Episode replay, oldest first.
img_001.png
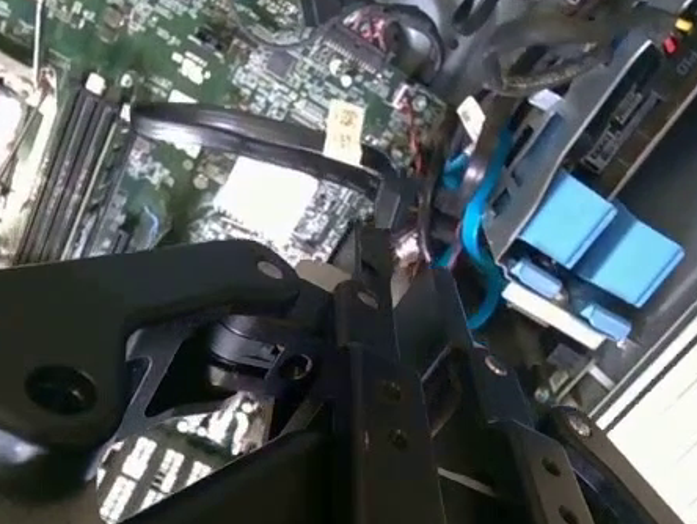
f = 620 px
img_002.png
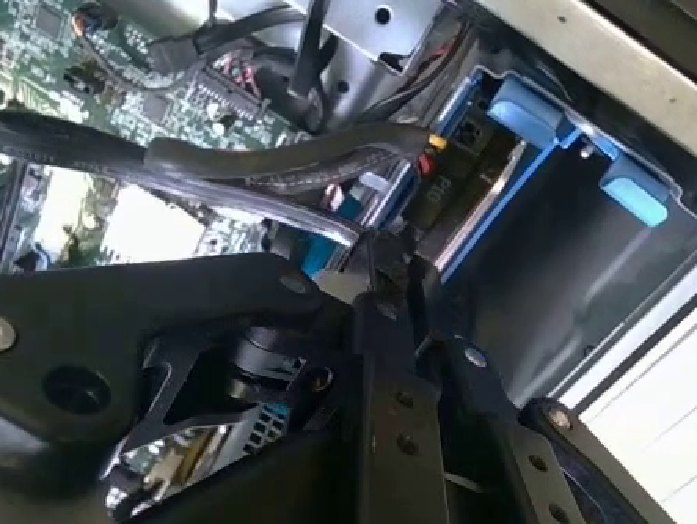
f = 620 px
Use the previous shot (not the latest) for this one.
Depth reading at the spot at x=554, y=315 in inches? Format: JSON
{"value_in": 8.8}
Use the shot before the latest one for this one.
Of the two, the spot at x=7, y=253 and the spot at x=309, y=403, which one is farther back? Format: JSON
{"value": "spot at x=7, y=253"}
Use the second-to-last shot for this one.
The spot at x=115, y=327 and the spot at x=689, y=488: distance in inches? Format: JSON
{"value_in": 19.4}
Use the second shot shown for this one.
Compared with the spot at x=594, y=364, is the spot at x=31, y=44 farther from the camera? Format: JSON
{"value": true}
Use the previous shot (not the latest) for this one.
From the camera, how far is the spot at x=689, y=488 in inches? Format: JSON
{"value_in": 17.5}
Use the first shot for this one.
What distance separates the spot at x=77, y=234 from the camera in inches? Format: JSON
{"value_in": 13.8}
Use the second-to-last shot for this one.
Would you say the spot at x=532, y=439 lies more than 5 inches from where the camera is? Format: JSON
{"value": false}
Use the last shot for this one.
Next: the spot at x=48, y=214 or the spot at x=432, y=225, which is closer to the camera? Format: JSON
{"value": "spot at x=432, y=225"}
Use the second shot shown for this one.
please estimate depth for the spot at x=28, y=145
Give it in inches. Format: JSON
{"value_in": 5.5}
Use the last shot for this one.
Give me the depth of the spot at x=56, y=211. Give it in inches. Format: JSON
{"value_in": 13.4}
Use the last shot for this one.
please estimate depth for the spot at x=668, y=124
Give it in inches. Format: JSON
{"value_in": 5.0}
